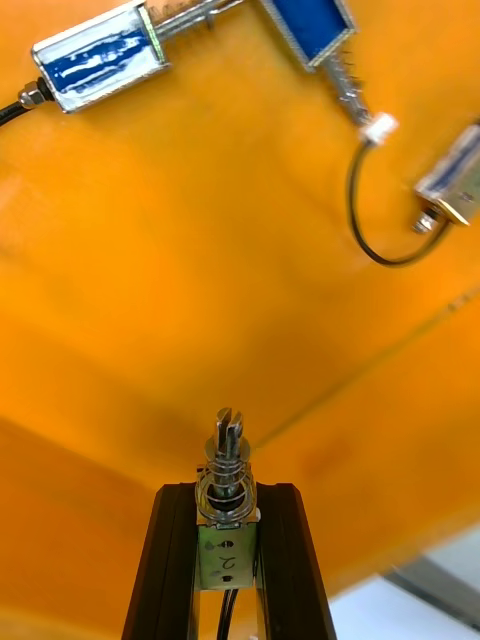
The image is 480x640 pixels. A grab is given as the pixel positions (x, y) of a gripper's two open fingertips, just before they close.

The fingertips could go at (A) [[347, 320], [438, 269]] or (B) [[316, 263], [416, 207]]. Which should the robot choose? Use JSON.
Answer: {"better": "B", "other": "misses"}

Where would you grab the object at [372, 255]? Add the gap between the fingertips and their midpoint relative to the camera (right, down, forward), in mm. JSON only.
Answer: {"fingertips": [[321, 257], [397, 208]], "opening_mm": 29, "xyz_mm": [44, -26, 134]}

